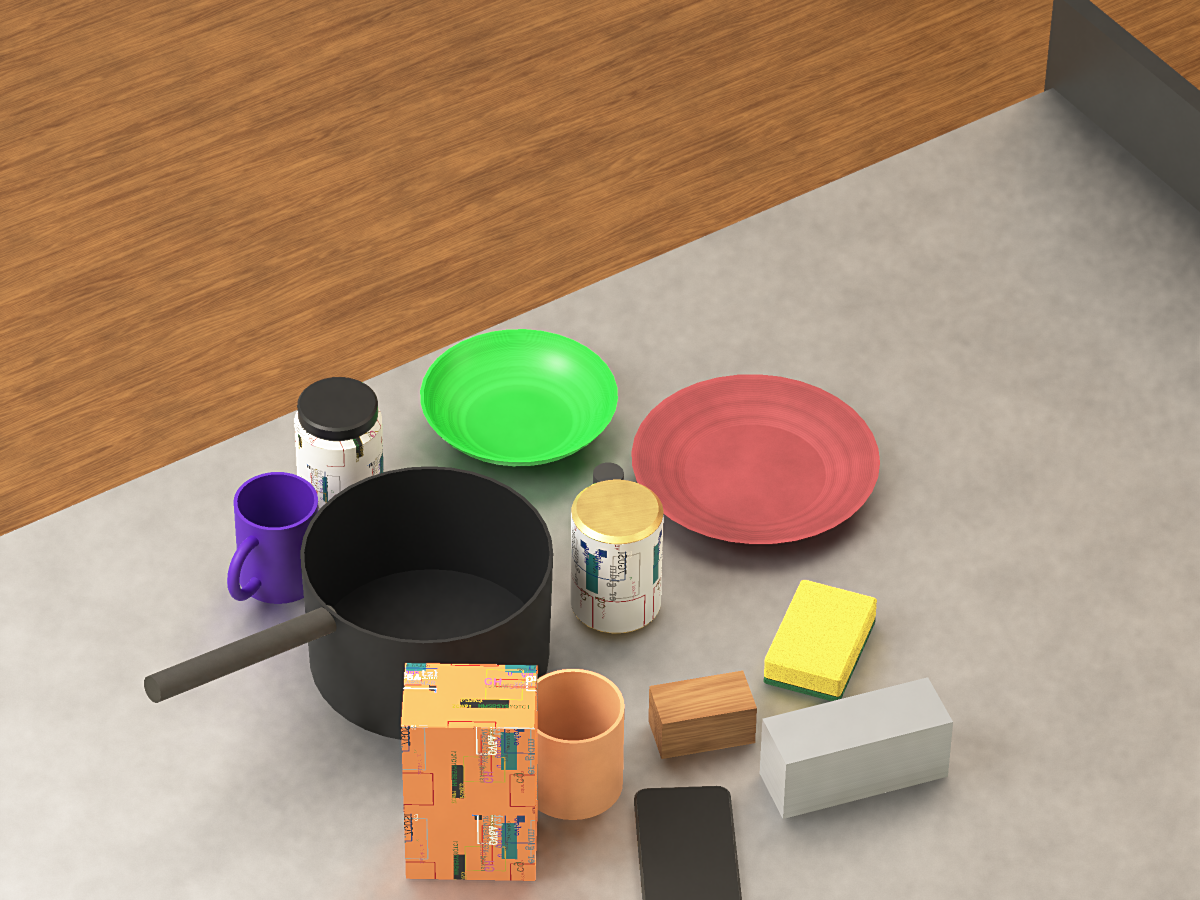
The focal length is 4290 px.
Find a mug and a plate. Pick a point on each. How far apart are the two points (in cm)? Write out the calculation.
Mug: at (270, 537), depth ~ 346.0 cm
Plate: at (756, 458), depth ~ 363.9 cm
Difference across the image ~ 40.4 cm
Depth difference = 363.9 - 346.0 = 17.9 cm
Distance = sqrt(difference across the image**2 + depth difference**2) = sqrt(40.4**2 + 17.9**2) = 44.2 cm
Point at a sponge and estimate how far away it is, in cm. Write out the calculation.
Pixel: (820, 640)
Opposite edges: (781, 623), (858, 657)
Size in the image = sqrt((858 - 781)**2 + (657 - 623)**2) = 84 px
Real size ~ 6.9 cm
Distance = focal length * real size / size in the image = 4290 * 6.9 / 84 = 352.4 cm
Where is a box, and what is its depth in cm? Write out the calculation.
Pixel: (470, 771)
Opposite edges: (403, 772), (536, 772)
Size in the image = 536 - 403 = 133 px
Real size ~ 10.0 cm
Distance = focal length * real size / size in the image = 4290 * 10.0 / 133 = 322.6 cm
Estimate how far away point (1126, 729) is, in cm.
341.8
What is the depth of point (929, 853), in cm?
331.9
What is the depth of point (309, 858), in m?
3.309
